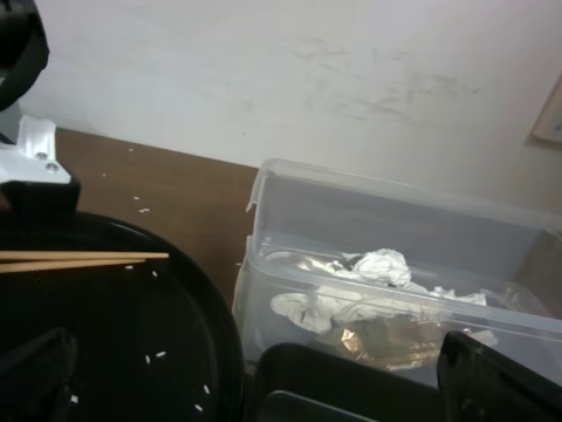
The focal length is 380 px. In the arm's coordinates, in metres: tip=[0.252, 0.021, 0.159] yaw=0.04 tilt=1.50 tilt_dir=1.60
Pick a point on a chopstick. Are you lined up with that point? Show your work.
Chopstick: pixel (2, 256)
Where the gripper would land if lowered vertically: below the picture
Error right in the picture ≈ -0.207 m
Error up in the picture ≈ 0.211 m
Picture right, in the arm's axes = (cos(yaw), sin(yaw)) = (cos(0.04), sin(0.04)) = (0.999, 0.040)
Picture up, in the arm's axes = (-sin(yaw), cos(yaw)) = (-0.040, 0.999)
Move = error right * picture right + error up * picture up = -0.207 * (0.999, 0.040) + 0.211 * (-0.040, 0.999) = (-0.215, 0.203) m
Goal = tip + move = (0.252, 0.021) + (-0.215, 0.203) = (0.037, 0.224) m
Length of the move = sqrt((-0.215)^2 + 0.203^2) = 0.296 m
Lined up (within 0.02 m)? 0.296 >= 0.02, so no
